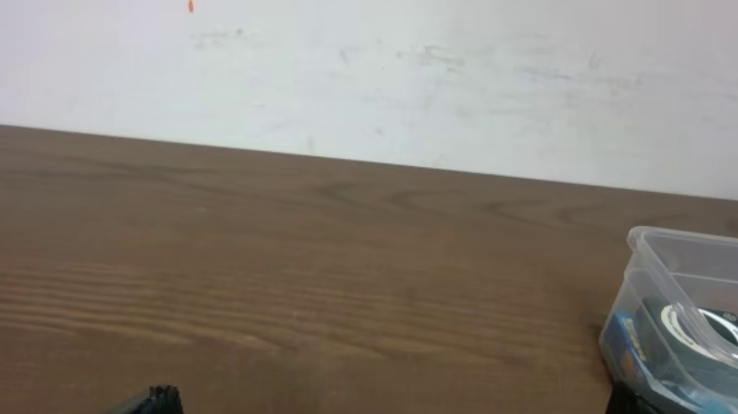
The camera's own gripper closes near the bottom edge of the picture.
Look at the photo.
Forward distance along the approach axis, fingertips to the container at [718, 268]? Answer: 21.7 cm
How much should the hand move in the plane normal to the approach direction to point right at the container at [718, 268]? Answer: 24.7 cm right and 8.5 cm down
